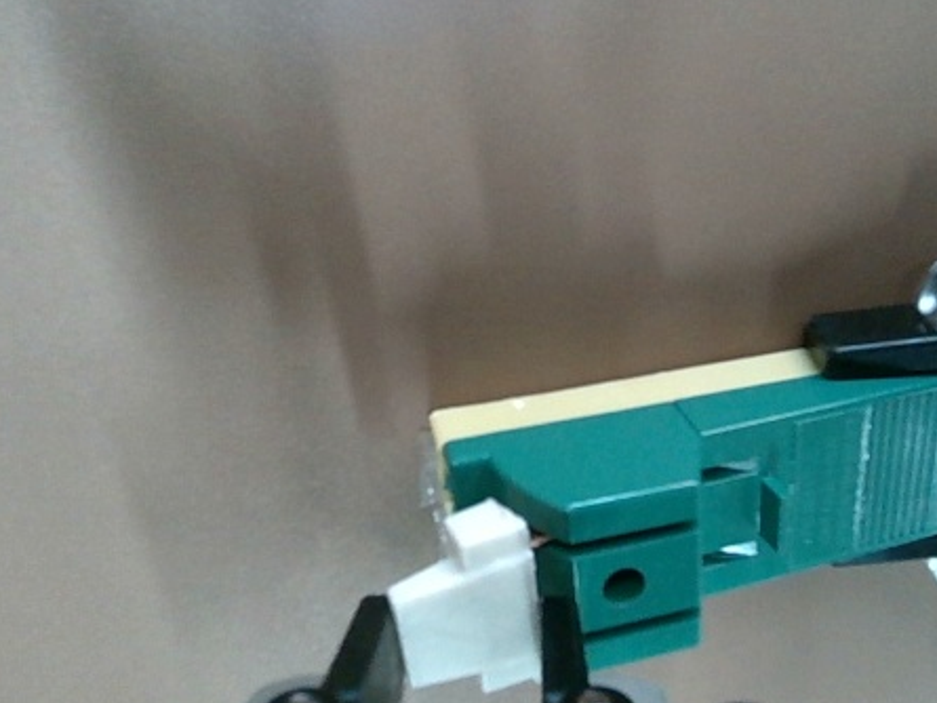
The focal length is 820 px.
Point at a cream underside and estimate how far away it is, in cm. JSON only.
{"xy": [622, 398], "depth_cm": 18.4}
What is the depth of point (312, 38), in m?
0.154
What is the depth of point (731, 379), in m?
0.187
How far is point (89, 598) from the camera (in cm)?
18.8
